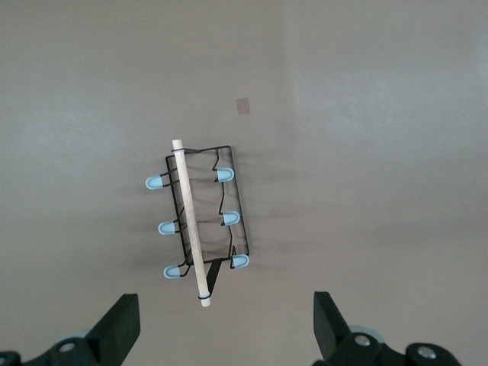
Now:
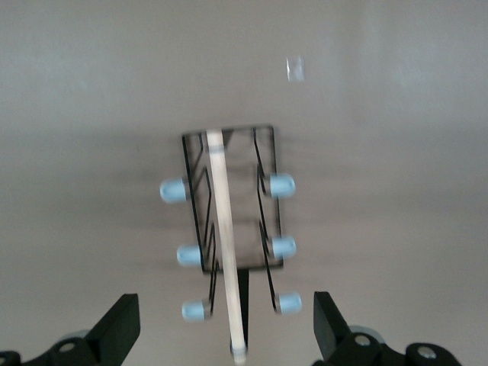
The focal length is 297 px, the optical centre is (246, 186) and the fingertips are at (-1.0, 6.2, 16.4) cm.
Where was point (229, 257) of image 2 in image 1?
[191, 224]
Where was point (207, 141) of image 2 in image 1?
[172, 144]
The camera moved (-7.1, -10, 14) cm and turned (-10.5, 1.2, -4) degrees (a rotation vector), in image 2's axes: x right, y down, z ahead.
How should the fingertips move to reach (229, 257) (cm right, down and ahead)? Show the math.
Match in image 1: (191, 224)
Lens distortion: small
Without the rotation = (191, 224) rotated by (10.5, -1.2, 4) degrees = (184, 165)
Parallax in y = 165 − 257 = -92 px
Pixels from centre = 165 − 186 = -21 px
Depth = (focal length × move down − pixels from centre × move ahead) ÷ parallax = (297 × (-10) − (-21) × 14) ÷ (-92) = (-2970 − (-294)) ÷ (-92) = -2676 ÷ (-92) = 29.1 cm
Right of the camera = (x − centre x) × depth ÷ focal length = (229 − 246) × 29.1 ÷ 297 = -1.7 cm
Down from the camera = (y − centre y) × depth ÷ focal length = (257 − 186) × 29.1 ÷ 297 = 7.0 cm
Offset = (right, down, depth) − fingertips = (-1.7, 7.0, 29.1) − (-1.0, 6.2, 16.4) = (-0.7, 0.8, 12.7) cm
If I closed now, would that point be between the fingertips? no
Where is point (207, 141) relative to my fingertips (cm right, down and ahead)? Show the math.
Match in image 1: (172, 144)
Lens distortion: small
Without the rotation = (172, 144) rotated by (10.5, -1.2, 4) degrees = (167, 80)
Parallax in y = 80 − 141 = -61 px
Pixels from centre = 80 − 186 = -106 px
Depth = (focal length × move down − pixels from centre × move ahead) ÷ parallax = (297 × (-10) − (-106) × 14) ÷ (-61) = (-2970 − (-1484)) ÷ (-61) = -1486 ÷ (-61) = 24.4 cm
Right of the camera = (x − centre x) × depth ÷ focal length = (207 − 246) × 24.4 ÷ 297 = -3.2 cm
Down from the camera = (y − centre y) × depth ÷ focal length = (141 − 186) × 24.4 ÷ 297 = -3.7 cm
Offset = (right, down, depth) − fingertips = (-3.2, -3.7, 24.4) − (-1.0, 6.2, 16.4) = (-2.2, -9.9, 8.0) cm
If I closed now, would that point be between the fingertips? no
